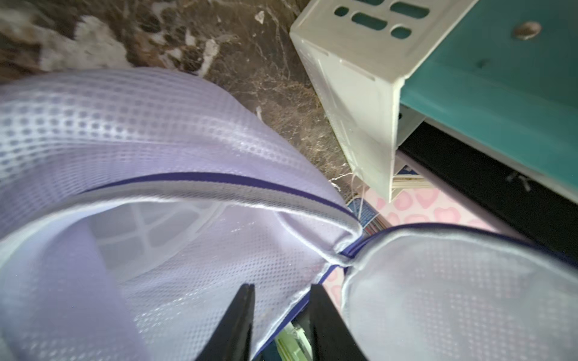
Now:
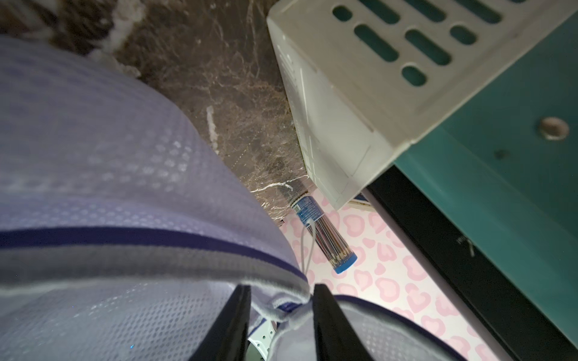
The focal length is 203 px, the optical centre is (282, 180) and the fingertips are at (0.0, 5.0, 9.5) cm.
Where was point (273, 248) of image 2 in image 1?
[314, 189]
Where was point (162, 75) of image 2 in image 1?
[228, 87]
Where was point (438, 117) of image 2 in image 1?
[424, 53]
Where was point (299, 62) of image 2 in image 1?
[316, 54]
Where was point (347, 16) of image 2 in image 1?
[345, 11]
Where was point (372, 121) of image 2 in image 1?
[372, 71]
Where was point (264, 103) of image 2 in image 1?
[298, 99]
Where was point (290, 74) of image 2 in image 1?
[313, 68]
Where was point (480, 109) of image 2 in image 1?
[461, 37]
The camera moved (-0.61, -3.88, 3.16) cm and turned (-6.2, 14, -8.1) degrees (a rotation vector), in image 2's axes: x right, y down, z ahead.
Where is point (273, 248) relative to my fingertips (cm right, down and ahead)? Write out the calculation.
Same point in image 1: (314, 189)
Lens distortion: small
Without the rotation = (314, 189) rotated by (6.2, -14, 8.1) degrees = (264, 168)
Shift in y = 168 - 248 = -80 px
Pixels from centre = 168 - 180 = -12 px
Depth = (focal length * move down - pixels from centre * move ahead) / shift = (203 * (-3.88) - (-12) * 3.16) / (-80) = (-787.64 - (-37.92)) / (-80) = -749.72 / (-80) = 9.4 cm
Right of the camera = (x - centre x) * depth / focal length = (273 - 282) * 9.4 / 203 = -0.4 cm
Down from the camera = (y - centre y) * depth / focal length = (248 - 180) * 9.4 / 203 = 3.1 cm
Offset = (right, down, depth) - fingertips = (-0.4, 3.1, 9.4) - (0.0, 5.0, 9.5) = (-0.4, -1.9, -0.1) cm
Between the fingers? no
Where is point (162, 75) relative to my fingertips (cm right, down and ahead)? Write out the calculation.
Same point in image 1: (228, 87)
Lens distortion: small
Without the rotation = (228, 87) rotated by (6.2, -14, 8.1) degrees = (183, 36)
Shift in y = 36 - 75 = -39 px
Pixels from centre = 36 - 180 = -144 px
Depth = (focal length * move down - pixels from centre * move ahead) / shift = (203 * (-3.88) - (-144) * 3.16) / (-39) = (-787.64 - (-455.04)) / (-39) = -332.6 / (-39) = 8.5 cm
Right of the camera ~ -5.1 cm
Down from the camera ~ -4.1 cm
Offset = (right, down, depth) - fingertips = (-5.1, -4.1, 8.5) - (0.0, 5.0, 9.5) = (-5.1, -9.1, -1.0) cm
Between the fingers? no
